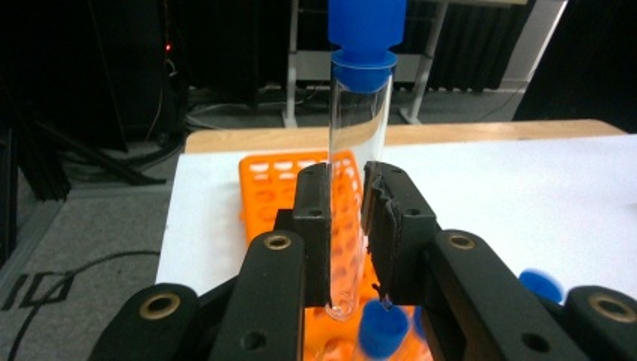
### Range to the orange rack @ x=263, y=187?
11.0in

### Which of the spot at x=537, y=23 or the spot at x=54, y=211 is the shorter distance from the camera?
The spot at x=54, y=211

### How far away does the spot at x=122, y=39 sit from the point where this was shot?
44.2in

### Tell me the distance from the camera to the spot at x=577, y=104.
48.8in

